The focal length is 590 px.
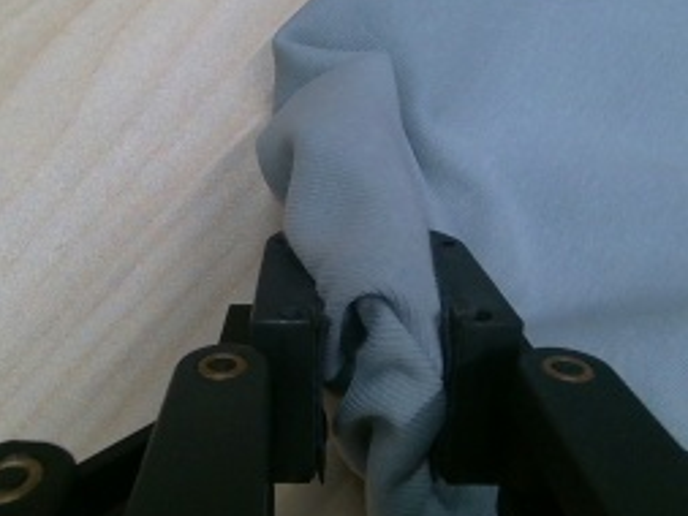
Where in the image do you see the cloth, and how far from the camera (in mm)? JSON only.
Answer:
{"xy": [384, 329], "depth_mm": 82}

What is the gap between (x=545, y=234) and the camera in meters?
0.122

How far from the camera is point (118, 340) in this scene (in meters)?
0.113

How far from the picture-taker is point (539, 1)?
139 millimetres

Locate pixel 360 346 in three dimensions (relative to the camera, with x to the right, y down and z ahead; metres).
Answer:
(0.002, 0.013, 0.086)

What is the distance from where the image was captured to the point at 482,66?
0.132 m

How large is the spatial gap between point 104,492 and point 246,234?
0.063 metres

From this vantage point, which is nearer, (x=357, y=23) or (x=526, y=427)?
(x=526, y=427)

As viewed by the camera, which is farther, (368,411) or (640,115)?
(640,115)

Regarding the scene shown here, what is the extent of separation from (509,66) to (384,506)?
0.097 m

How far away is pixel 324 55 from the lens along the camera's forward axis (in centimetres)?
11.1

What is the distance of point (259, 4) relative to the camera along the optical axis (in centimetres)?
13.3

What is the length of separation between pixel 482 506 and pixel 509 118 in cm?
8.0

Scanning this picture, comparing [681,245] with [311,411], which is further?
[681,245]

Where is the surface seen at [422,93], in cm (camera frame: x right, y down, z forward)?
(1.7, -3.5, 12.5)

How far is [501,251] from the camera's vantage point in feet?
0.382

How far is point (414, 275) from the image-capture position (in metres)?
0.085

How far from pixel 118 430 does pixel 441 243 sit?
0.069 m
